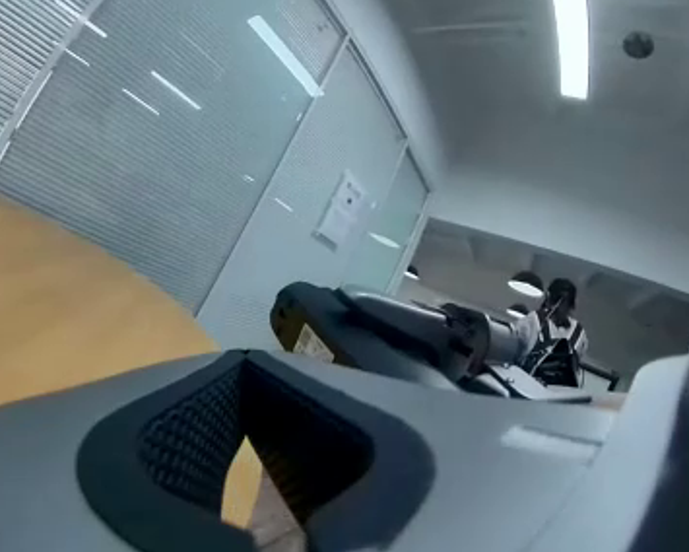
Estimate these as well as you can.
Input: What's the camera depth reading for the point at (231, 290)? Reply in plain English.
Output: That's 142.8cm.
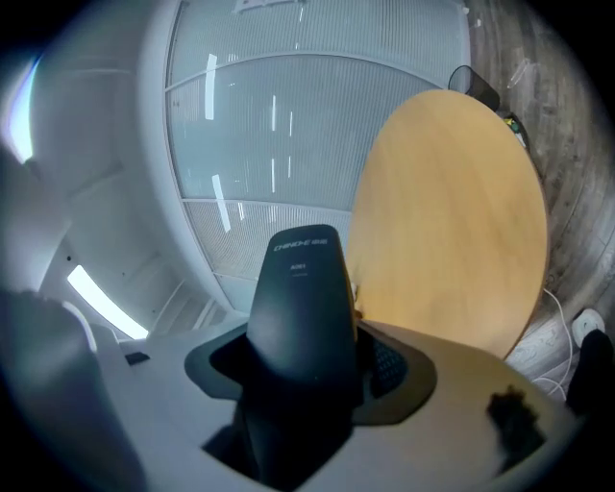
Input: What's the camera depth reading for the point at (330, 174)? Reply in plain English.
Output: That's 92.9cm.
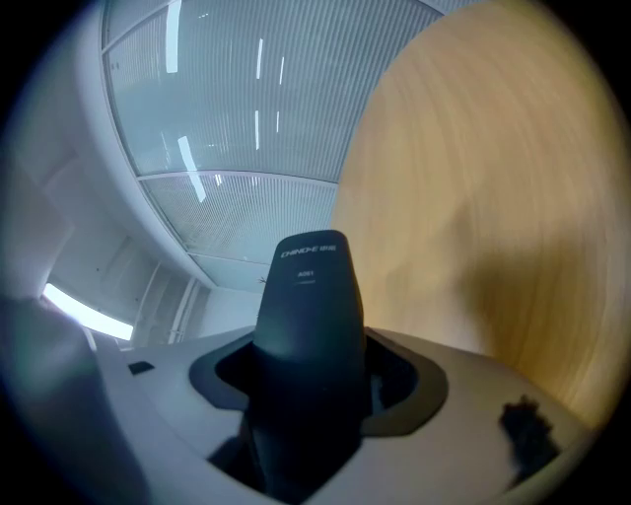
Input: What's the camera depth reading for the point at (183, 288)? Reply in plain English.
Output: That's 221.1cm.
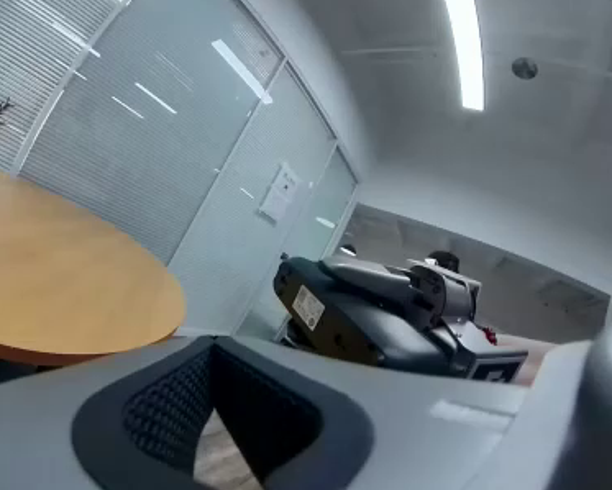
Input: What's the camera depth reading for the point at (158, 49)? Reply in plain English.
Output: That's 88.4cm.
